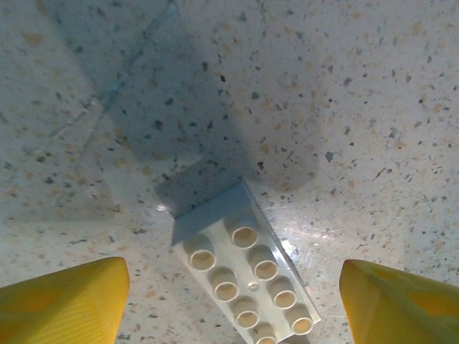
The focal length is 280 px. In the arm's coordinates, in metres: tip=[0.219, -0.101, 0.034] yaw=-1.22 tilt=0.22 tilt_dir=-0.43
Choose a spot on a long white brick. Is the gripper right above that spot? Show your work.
Long white brick: pixel (244, 276)
Spot straight below the gripper: (230, 261)
Offset right in the image: about 0.005 m
Offset up in the image: about -0.007 m
Image right, in the arm's axes = (cos(yaw), sin(yaw)) = (cos(-1.22), sin(-1.22)) = (0.344, -0.939)
Image up, in the arm's axes = (-sin(yaw), cos(yaw)) = (0.939, 0.344)
Move = offset right * image right + offset up * image up = 0.005 * (0.344, -0.939) + (-0.007) * (0.939, 0.344) = (-0.005, -0.007) m
Target = tip + move = (0.219, -0.101) + (-0.005, -0.007) = (0.214, -0.108) m
Distance to move = sqrt((-0.005)^2 + (-0.007)^2) = 0.009 m
Lined up (within 0.02 m)? 0.009 < 0.02, so yes
